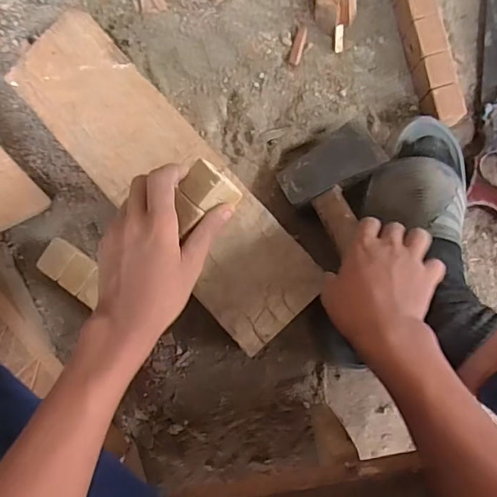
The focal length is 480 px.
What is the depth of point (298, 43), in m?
0.549
